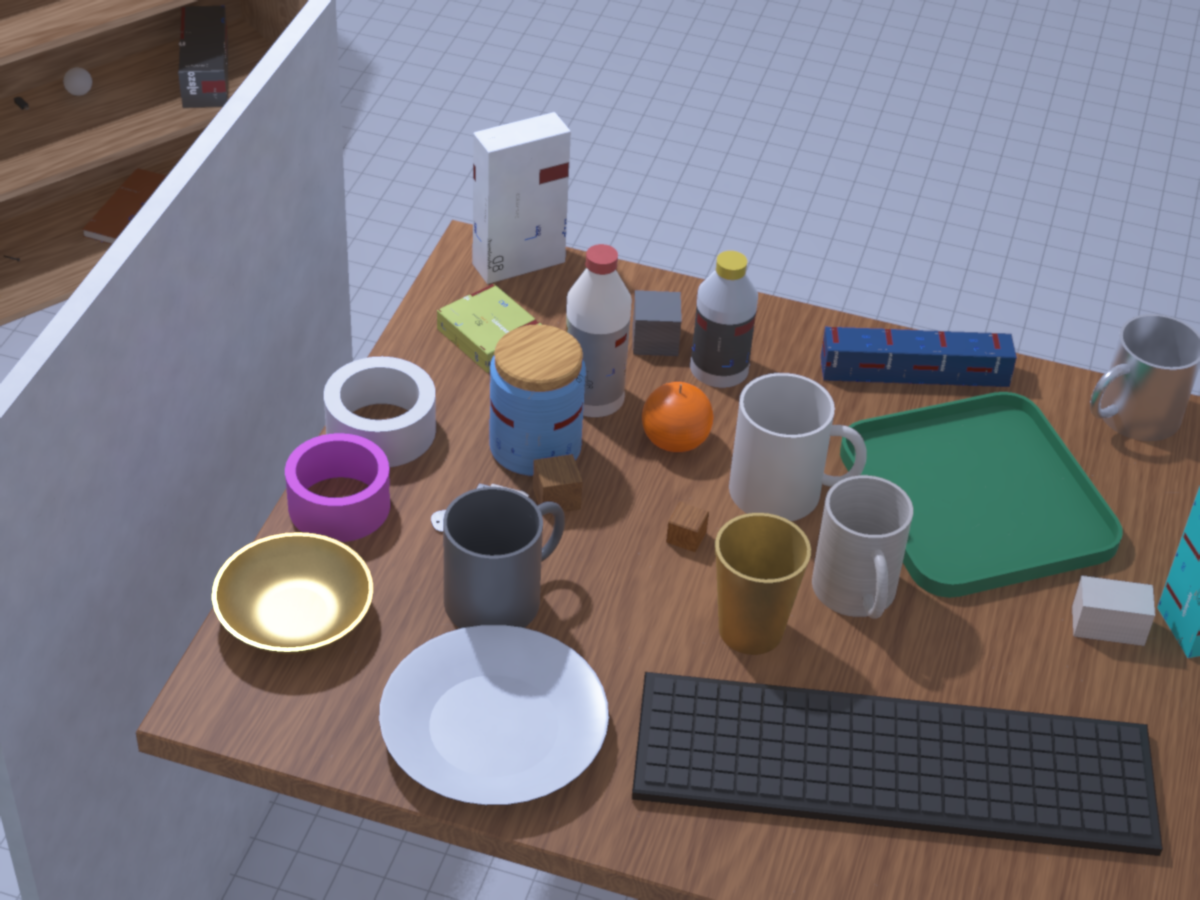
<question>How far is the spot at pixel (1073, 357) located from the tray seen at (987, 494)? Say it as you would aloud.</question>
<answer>One hundred thirty-five centimetres.</answer>
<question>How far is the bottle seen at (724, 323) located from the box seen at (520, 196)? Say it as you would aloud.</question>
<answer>Twenty-six centimetres.</answer>
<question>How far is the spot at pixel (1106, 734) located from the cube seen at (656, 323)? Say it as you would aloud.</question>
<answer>Sixty-two centimetres.</answer>
